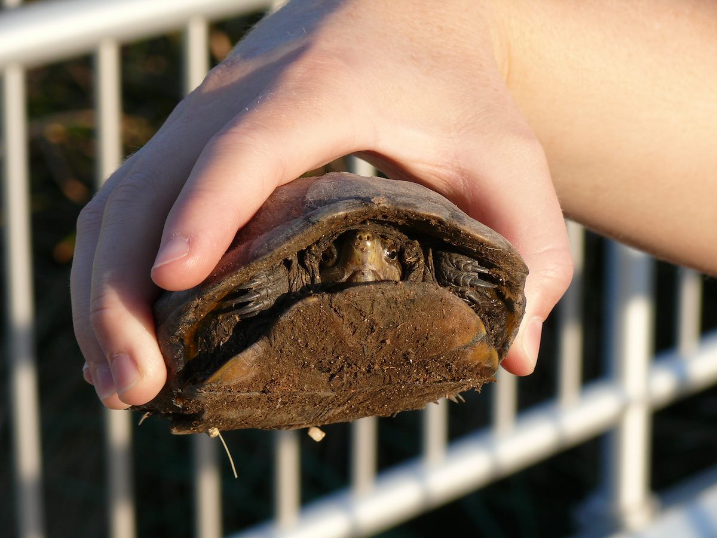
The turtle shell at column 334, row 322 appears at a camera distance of 32 centimeters.
